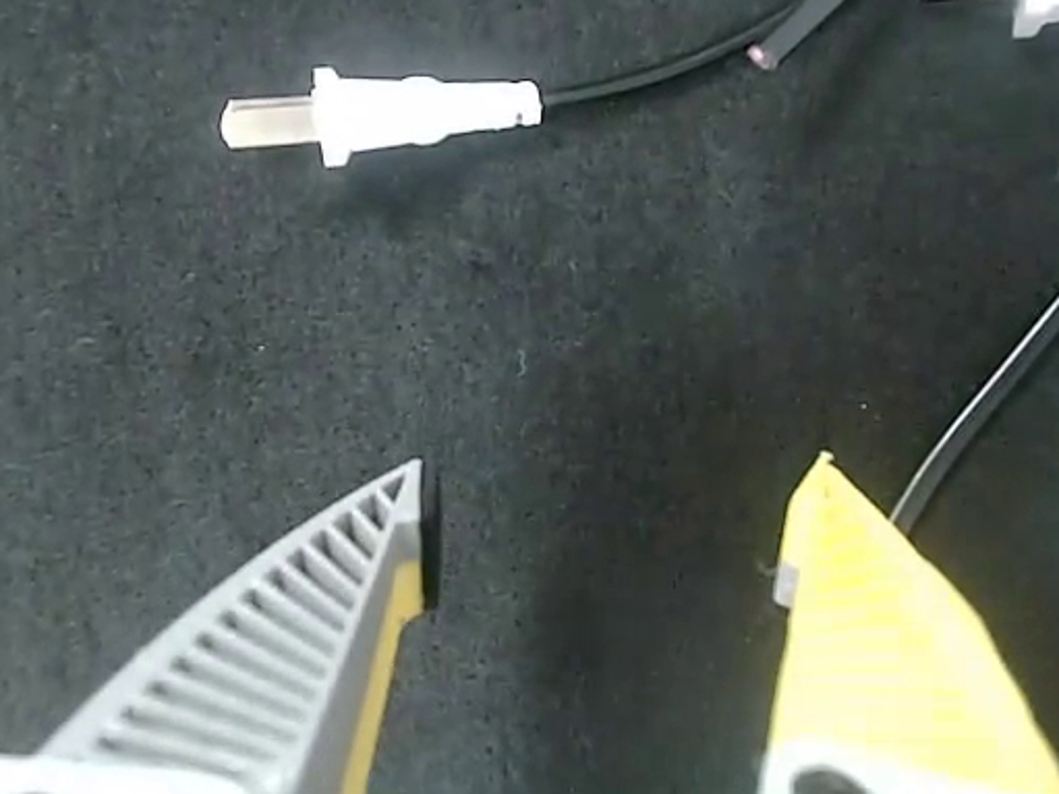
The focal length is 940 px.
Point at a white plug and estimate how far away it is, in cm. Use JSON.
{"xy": [351, 117], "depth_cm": 16.0}
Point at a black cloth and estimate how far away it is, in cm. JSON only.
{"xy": [131, 341], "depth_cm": 16.9}
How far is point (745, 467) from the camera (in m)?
0.16
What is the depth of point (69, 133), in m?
0.17
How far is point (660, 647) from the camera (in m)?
0.16
